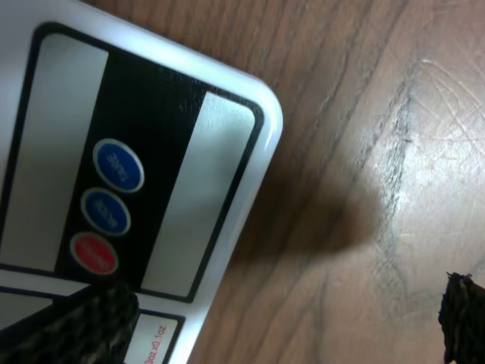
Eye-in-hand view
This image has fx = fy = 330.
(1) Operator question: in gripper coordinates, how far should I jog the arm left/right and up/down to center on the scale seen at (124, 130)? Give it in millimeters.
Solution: The gripper should go 41 millimeters left and 47 millimeters up.
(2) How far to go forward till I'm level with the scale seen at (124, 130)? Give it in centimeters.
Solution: 0.9 centimeters in the pointing direction.
